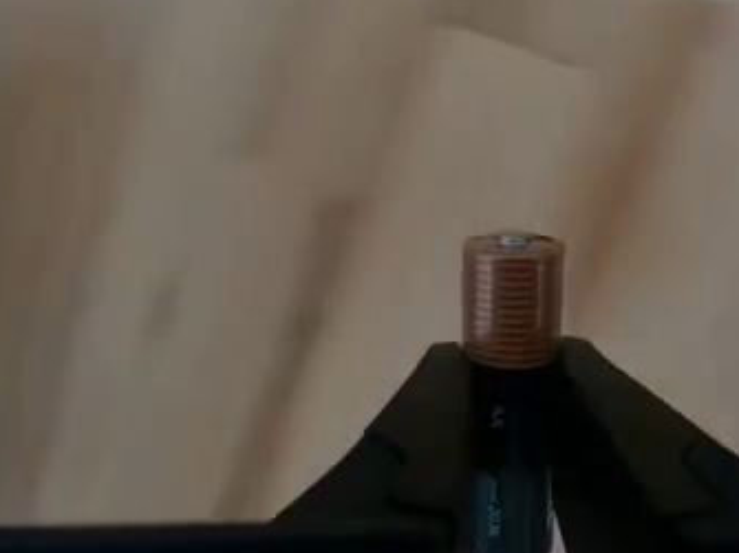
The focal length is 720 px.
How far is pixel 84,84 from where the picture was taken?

Maybe 19.6 centimeters.

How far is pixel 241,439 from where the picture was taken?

Maybe 21.0 centimeters.

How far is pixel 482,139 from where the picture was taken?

Maybe 17.9 centimeters.

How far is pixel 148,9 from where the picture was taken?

Maybe 18.9 centimeters.

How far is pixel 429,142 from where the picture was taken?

Maybe 18.2 centimeters.

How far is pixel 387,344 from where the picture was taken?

Maybe 19.6 centimeters.

